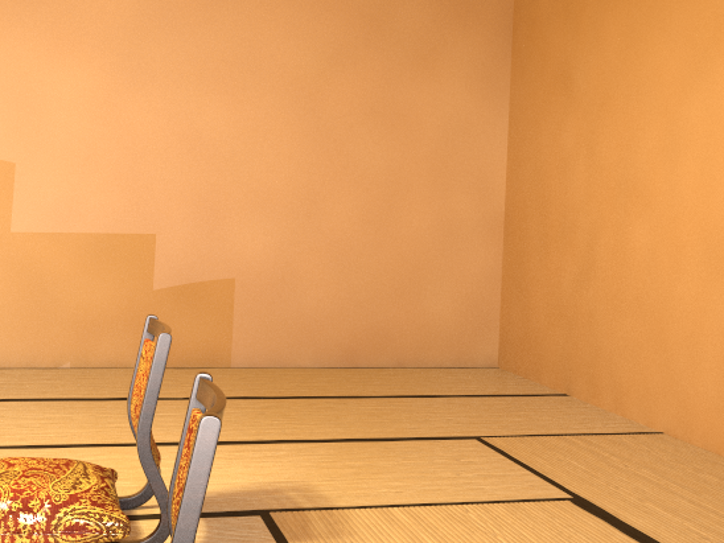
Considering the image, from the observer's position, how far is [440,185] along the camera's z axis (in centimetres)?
646

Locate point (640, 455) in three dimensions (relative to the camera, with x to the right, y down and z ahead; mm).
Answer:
(1027, 679, 4267)

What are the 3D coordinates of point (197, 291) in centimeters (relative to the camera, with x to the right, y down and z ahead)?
(-85, 10, 618)

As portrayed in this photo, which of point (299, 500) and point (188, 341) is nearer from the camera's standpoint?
point (299, 500)

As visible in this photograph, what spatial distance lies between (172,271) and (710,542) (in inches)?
144

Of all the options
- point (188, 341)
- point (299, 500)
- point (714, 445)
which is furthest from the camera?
point (188, 341)

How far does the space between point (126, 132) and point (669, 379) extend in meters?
3.02

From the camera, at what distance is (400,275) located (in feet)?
21.1

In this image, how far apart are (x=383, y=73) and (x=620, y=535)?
12.1 ft

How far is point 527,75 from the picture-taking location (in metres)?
6.27

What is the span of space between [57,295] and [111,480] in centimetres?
300

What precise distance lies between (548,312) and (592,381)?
612mm

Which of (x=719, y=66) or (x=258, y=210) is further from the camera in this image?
(x=258, y=210)

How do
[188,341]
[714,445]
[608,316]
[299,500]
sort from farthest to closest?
[188,341] → [608,316] → [714,445] → [299,500]

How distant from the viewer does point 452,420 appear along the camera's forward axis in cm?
486

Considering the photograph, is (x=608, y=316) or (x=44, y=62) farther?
(x=44, y=62)

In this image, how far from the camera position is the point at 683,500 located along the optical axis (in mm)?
3590

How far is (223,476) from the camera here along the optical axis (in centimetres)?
375

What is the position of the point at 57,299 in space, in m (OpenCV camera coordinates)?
(-1.52, 0.14, 6.02)

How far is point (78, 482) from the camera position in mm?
2992

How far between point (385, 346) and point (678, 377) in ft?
7.06

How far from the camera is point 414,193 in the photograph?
643 centimetres

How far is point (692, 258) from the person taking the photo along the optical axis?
4.53 m
